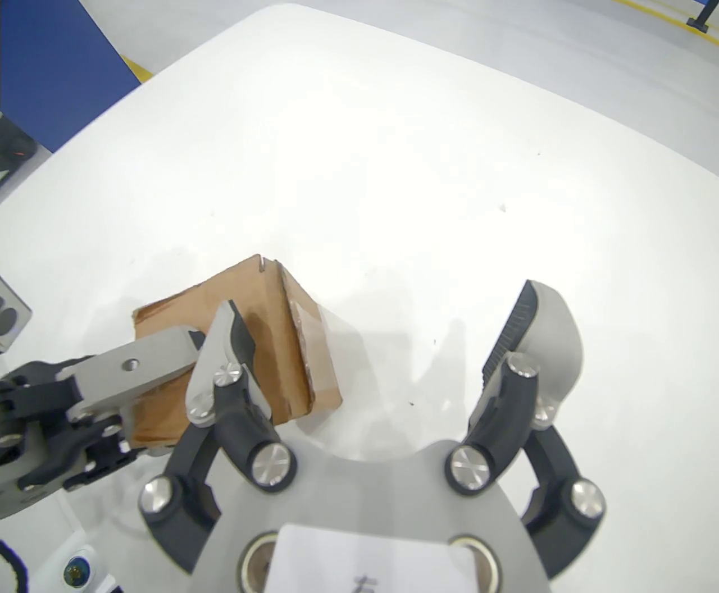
Question: Give me the depth of point (500, 24). Measure in centimeters.
Answer: 153.0

Question: Could you estimate how far point (215, 411) is from the camera? Measure in centimeters.
Answer: 7.3

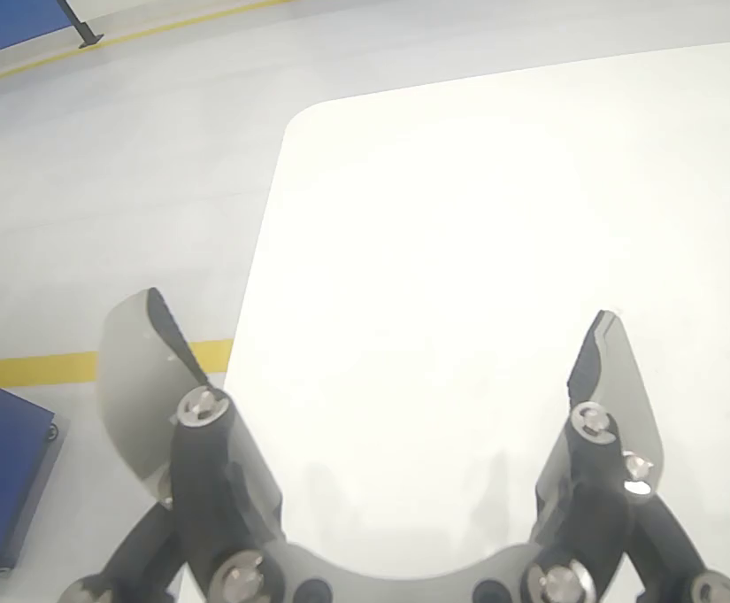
Question: Give me the depth of point (390, 301). Measure in centimeters.
Answer: 34.6

Question: Could you estimate how far point (108, 541) is from the camera? Measure in centimeters.
Answer: 97.6

